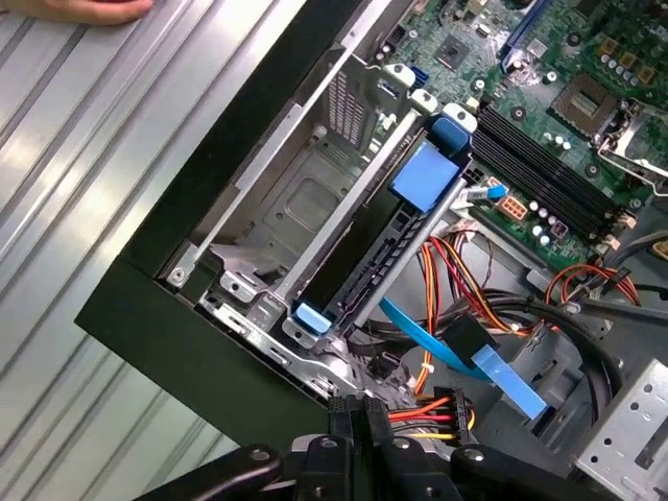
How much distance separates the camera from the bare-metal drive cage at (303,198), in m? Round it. 0.35 m.
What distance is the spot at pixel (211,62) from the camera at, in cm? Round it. It's about 35 cm away.
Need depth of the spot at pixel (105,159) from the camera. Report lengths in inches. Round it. Somewhere near 14 in.
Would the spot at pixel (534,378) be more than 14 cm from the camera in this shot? Yes.
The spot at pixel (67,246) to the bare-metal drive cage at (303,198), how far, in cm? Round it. approx 21 cm
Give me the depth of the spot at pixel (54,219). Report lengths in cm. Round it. The camera is 35 cm from the spot at pixel (54,219).
